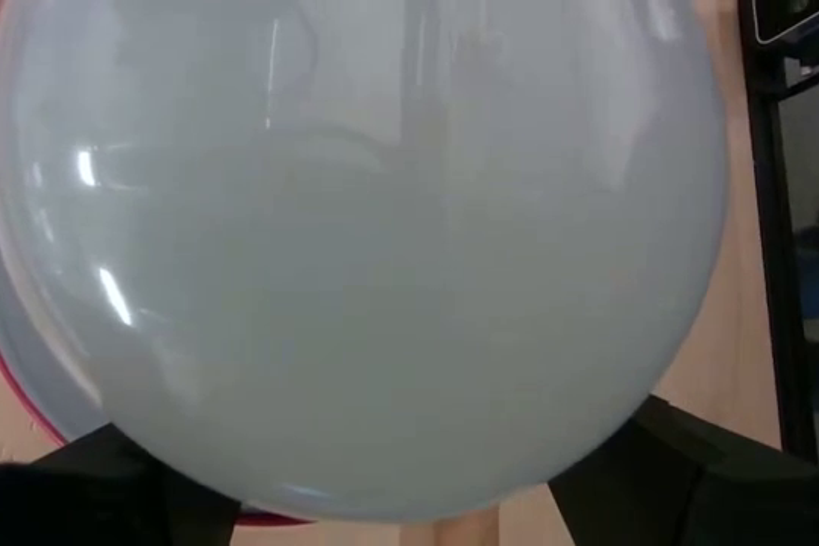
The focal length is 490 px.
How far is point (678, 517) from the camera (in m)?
0.061
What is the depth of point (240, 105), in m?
0.055
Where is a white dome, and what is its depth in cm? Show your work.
Position in the image: (358, 205)
Opposite edges: (5, 260), (713, 260)
Apparent size = 713 − 5 = 708 px
Real size ≈ 8.4 cm
Depth = focal length × real size ÷ apparent size = 490 × 8.4 ÷ 708 = 5.8 cm
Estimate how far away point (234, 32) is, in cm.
5.6
